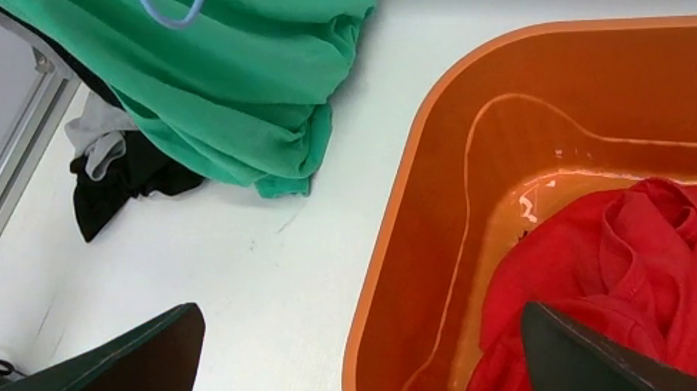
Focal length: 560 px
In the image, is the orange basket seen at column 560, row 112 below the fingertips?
nope
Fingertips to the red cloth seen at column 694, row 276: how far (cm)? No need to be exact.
21 cm
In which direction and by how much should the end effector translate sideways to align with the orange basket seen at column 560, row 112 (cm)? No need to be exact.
13 cm right
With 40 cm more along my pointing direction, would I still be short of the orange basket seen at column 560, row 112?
nope
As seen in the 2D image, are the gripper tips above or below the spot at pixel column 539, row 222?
below
